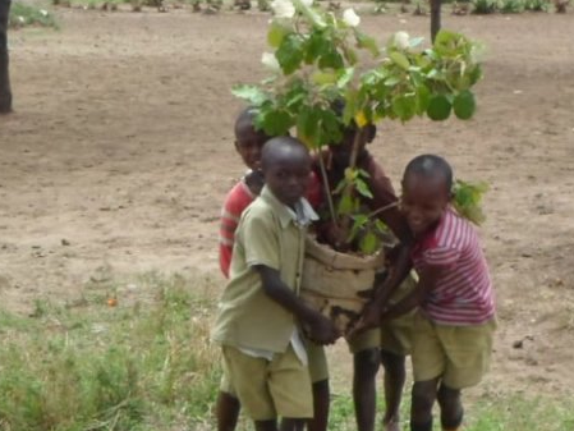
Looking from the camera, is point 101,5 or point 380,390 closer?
point 380,390

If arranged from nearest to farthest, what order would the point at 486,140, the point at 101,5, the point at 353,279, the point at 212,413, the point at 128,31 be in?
the point at 353,279
the point at 212,413
the point at 486,140
the point at 128,31
the point at 101,5

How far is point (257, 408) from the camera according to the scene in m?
3.99

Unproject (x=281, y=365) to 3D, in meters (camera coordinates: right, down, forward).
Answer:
(-0.02, 0.46, 3.91)

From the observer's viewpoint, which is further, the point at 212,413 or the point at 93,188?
the point at 93,188

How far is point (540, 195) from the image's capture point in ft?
28.3

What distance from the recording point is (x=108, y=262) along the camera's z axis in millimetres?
7045

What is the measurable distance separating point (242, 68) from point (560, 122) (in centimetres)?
519

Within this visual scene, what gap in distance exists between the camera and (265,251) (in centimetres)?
374

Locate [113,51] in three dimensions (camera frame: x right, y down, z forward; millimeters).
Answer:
(-2391, -2242, 17913)

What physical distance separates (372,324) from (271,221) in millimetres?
476

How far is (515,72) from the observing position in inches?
628

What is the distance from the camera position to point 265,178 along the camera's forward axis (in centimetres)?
382

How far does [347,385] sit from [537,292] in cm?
160

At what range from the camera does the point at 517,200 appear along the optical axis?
8.47 m

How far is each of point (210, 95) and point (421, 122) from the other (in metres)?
2.72

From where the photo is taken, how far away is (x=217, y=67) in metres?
16.1

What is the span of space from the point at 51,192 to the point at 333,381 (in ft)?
13.8

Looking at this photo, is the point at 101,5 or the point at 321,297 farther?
the point at 101,5

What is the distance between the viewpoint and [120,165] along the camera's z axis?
9.86m

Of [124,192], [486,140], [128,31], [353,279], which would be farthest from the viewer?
[128,31]

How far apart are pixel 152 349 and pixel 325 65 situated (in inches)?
78.0

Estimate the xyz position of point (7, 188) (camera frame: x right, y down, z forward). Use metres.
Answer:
(-1.96, -0.19, 9.07)
